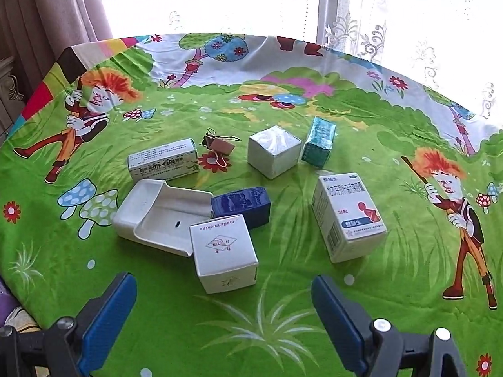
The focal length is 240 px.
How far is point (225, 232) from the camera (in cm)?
16.7
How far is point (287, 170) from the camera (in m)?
0.259
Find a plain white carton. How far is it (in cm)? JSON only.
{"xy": [226, 263], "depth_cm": 15.4}
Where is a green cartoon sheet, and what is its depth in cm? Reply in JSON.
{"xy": [226, 368], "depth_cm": 14.4}
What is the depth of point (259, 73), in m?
0.443
